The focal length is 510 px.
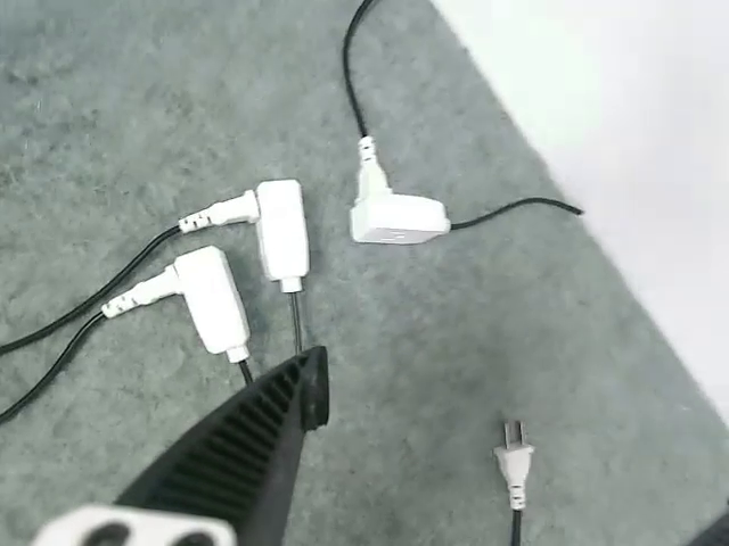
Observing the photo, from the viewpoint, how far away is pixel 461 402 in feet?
0.997

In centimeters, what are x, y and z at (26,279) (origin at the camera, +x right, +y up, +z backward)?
(-15.5, -0.3, -22.9)

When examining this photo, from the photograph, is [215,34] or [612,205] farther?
[612,205]

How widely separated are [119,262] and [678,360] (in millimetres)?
364

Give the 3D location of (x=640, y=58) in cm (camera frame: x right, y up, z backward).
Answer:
(15.5, 12.6, -30.1)

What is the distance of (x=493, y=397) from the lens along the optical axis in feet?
1.022

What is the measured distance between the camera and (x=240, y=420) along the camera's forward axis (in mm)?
97

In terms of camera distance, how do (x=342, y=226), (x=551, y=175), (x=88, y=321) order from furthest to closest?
(x=551, y=175) → (x=342, y=226) → (x=88, y=321)

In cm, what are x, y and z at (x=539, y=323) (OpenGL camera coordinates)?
(10.4, -3.2, -32.5)

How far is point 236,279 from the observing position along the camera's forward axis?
0.855 ft

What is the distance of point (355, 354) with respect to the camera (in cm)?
28.2

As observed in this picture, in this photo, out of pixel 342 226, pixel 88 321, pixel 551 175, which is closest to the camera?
pixel 88 321

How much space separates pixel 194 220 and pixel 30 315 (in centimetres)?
8.2

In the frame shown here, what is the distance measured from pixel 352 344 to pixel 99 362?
12.3 cm

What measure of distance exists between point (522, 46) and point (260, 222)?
0.677 ft

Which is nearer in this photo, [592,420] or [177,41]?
[177,41]

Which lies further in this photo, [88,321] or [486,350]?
[486,350]

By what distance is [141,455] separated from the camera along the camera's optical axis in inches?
9.56

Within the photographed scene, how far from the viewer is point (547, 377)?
326 mm

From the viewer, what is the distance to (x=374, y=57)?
29.2cm

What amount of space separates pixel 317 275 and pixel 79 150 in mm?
126

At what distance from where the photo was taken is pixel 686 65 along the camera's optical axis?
28.5cm

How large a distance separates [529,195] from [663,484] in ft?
0.730
